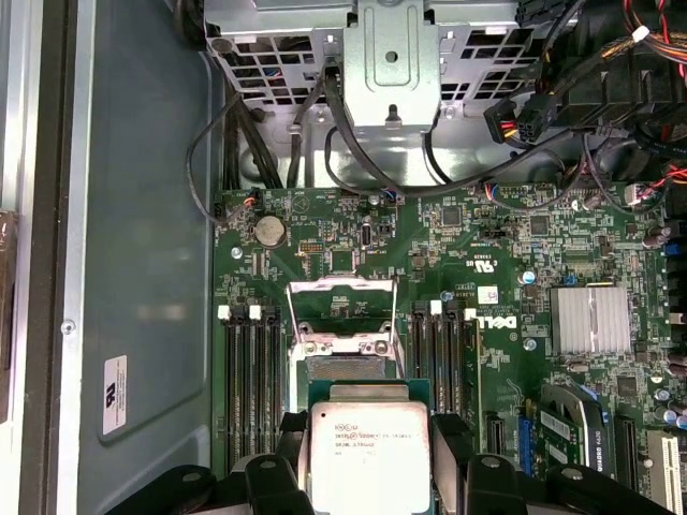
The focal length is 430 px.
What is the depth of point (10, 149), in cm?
33.7
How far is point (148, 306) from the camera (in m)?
0.21
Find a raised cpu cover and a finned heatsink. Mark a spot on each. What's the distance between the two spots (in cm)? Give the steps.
Raised cpu cover: pixel (344, 313), depth ≈ 28.5 cm
Finned heatsink: pixel (590, 320), depth ≈ 26.7 cm
Difference across the image ≈ 15.7 cm
Depth difference = 28.5 - 26.7 = 1.8 cm
Straight-line distance = sqrt(difference across the image^2 + depth difference^2) = sqrt(15.7^2 + 1.8^2) = 15.8 cm
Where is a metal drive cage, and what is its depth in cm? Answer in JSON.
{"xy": [389, 55], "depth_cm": 21.4}
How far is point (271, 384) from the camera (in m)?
0.28
